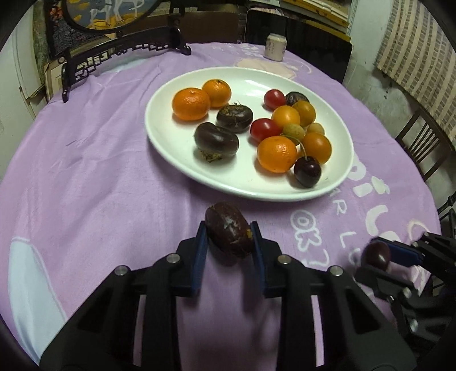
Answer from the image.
Seen from the camera, which is farther off, the cherry tomato seen at <274, 98> or the orange seen at <190, 102>? -> The cherry tomato is deeper.
Can you see whether the dark brown wrinkled round fruit seen at <228, 229> or the white plate is farther from the camera? -> That would be the white plate.
How much does the dark brown wrinkled round fruit seen at <228, 229> measure along its longest side in cm? Round it. -> That's around 4 cm.
